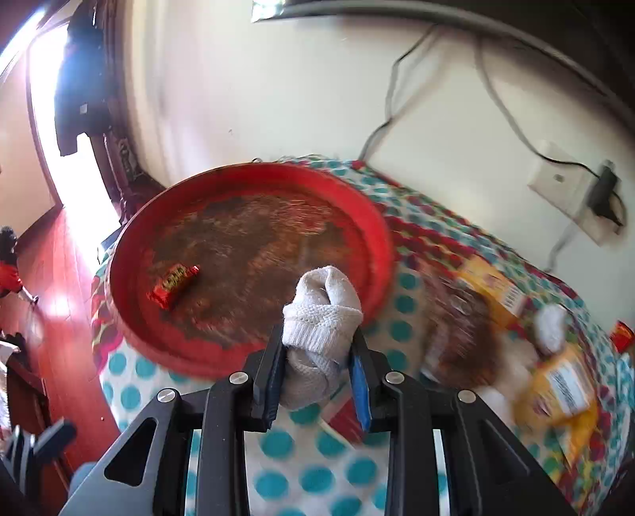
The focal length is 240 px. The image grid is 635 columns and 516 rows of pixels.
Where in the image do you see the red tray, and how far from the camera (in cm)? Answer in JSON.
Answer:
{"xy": [131, 326], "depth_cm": 16.5}

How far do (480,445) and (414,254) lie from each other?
271mm

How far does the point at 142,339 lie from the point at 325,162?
42.4cm

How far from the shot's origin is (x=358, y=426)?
5.29 inches

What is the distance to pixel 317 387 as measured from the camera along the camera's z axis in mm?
98

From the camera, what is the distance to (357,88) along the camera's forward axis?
1.141ft

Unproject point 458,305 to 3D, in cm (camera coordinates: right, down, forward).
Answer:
(10.4, 2.6, 15.6)

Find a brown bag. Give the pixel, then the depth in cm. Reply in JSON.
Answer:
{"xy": [460, 337], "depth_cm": 13.6}

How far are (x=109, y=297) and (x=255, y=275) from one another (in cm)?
15.8

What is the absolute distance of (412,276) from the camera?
26.7 cm

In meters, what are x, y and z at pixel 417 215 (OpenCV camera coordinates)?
(0.159, -0.086, 0.356)

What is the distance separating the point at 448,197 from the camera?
0.367m

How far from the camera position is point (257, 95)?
489mm

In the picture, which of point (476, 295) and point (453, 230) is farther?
point (453, 230)

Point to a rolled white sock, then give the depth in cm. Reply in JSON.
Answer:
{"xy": [322, 318], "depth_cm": 10.5}

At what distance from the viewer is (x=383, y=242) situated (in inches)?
10.22

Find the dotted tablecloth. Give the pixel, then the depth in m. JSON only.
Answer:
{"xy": [314, 476], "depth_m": 0.128}

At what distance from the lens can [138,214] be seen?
0.256 meters

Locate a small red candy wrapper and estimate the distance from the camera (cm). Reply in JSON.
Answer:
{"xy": [173, 287], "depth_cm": 20.9}

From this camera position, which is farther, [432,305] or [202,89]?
[202,89]

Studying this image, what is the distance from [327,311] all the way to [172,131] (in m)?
1.247

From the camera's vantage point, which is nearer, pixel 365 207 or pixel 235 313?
pixel 235 313
